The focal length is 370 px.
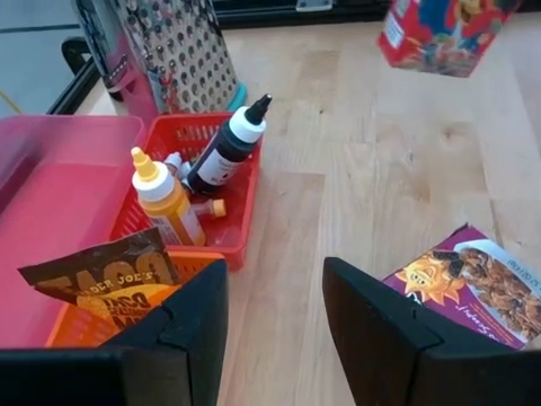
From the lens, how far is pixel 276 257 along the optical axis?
312 millimetres

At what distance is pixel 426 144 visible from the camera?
14.51 inches

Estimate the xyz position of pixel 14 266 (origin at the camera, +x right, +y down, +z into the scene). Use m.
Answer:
(-0.253, 0.063, 0.336)

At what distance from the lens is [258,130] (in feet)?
0.961

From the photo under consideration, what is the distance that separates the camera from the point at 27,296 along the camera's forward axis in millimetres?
315

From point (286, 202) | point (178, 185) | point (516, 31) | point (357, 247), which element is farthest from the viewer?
point (516, 31)

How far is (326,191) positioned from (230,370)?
0.178 metres

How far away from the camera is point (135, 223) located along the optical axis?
0.996 ft

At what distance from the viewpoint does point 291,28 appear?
0.533 m

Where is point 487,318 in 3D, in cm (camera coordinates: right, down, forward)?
(12.7, 6.8, 22.4)

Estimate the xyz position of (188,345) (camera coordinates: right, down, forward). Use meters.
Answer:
(-0.014, 0.024, 0.059)

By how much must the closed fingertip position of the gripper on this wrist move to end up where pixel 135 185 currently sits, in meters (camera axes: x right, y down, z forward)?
(-0.095, -0.033, 0.138)

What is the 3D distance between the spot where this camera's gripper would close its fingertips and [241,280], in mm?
200

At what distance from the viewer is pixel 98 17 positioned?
302mm

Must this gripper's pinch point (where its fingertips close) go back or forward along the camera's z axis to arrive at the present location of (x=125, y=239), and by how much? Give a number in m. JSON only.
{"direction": "forward", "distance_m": 0.079}

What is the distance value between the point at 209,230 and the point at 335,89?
0.230 meters

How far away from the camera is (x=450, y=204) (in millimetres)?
325

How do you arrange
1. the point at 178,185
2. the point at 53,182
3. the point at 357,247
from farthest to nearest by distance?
1. the point at 53,182
2. the point at 357,247
3. the point at 178,185

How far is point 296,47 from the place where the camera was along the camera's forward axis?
50.3 cm

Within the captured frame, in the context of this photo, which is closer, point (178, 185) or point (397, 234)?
point (178, 185)

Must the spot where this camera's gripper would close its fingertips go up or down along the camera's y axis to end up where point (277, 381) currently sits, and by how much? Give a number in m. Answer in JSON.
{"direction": "down", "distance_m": 0.104}

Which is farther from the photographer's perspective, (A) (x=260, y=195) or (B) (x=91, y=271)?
(A) (x=260, y=195)

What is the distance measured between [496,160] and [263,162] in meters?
0.215

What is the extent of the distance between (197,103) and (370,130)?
0.599 ft

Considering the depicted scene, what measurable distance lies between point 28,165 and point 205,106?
22.3cm

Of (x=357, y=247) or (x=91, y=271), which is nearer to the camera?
(x=91, y=271)

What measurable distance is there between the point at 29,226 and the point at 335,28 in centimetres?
46.3
